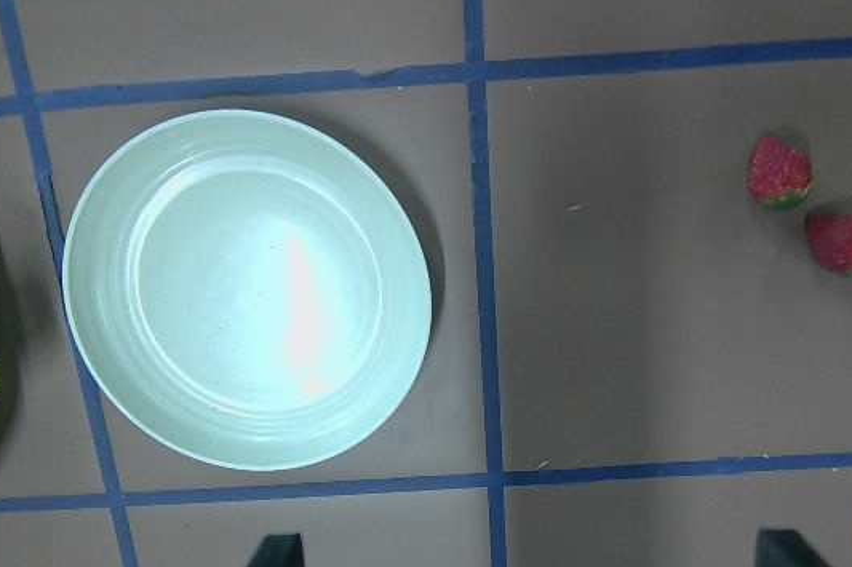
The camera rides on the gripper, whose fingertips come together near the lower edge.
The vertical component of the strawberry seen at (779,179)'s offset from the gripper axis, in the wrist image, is 3.4in up.
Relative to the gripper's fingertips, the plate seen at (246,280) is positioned 5.7in to the left, 1.2in up and 10.6in forward.
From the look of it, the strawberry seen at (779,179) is 15.1in from the camera.
